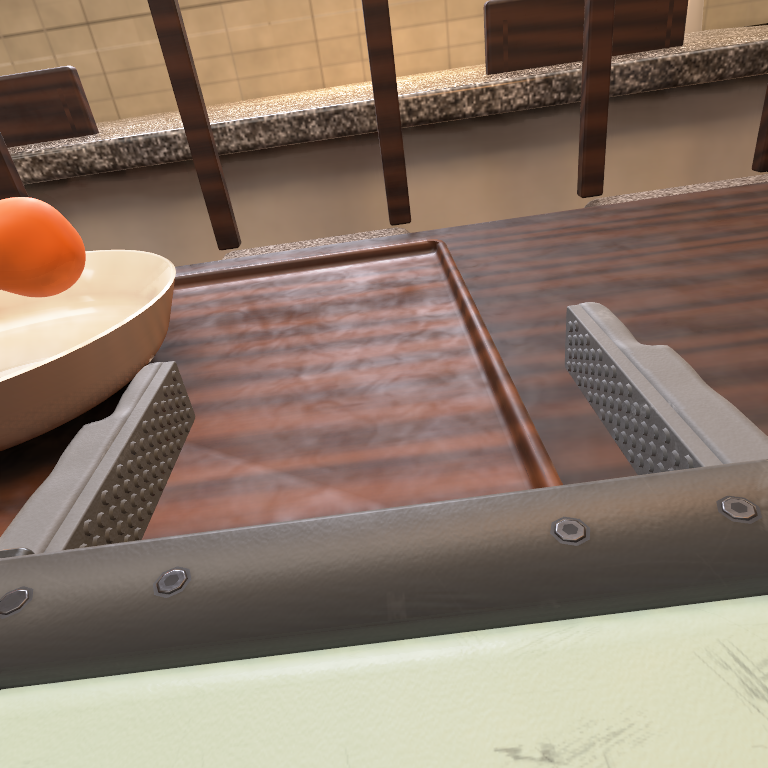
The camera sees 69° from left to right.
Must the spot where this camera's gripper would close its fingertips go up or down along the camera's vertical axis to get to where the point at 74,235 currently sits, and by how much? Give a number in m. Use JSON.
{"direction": "up", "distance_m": 0.125}

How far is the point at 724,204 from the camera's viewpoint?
818 mm

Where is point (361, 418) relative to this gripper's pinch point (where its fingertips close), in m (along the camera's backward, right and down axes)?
(-0.274, -0.015, 0.033)

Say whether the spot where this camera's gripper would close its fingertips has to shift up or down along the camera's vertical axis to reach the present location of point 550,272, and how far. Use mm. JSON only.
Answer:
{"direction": "up", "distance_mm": 129}

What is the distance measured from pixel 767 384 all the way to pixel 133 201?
4.047 feet

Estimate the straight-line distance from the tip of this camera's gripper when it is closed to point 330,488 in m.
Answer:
0.223

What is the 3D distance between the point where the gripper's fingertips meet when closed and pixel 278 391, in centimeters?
34.0

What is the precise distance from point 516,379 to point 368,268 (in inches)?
13.05

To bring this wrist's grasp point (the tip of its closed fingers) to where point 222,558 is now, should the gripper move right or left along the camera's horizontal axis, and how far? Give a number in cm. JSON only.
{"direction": "left", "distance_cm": 1.8}

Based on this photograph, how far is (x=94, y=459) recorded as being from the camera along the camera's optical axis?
0.120 metres

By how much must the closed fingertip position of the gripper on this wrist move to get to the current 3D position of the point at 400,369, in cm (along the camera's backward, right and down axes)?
(-33.3, 1.8, -0.7)

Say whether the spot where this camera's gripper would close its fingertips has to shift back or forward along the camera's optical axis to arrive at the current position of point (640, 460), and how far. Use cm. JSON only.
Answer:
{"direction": "back", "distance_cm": 4.4}

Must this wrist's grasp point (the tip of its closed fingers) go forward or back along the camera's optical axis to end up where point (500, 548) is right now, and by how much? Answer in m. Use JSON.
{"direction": "back", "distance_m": 0.095}

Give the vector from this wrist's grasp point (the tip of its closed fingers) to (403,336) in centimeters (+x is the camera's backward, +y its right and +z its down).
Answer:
(-39.0, 2.2, -4.1)

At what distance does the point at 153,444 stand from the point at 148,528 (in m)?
0.255

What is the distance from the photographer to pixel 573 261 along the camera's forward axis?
70.1 centimetres

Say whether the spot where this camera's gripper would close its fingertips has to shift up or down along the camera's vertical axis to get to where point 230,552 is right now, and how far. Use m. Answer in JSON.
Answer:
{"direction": "down", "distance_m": 0.028}

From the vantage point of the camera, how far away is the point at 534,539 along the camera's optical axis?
0.069m

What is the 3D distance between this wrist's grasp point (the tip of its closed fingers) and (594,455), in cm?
26.9

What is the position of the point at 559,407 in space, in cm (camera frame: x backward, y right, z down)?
(-43.7, 13.6, 1.8)
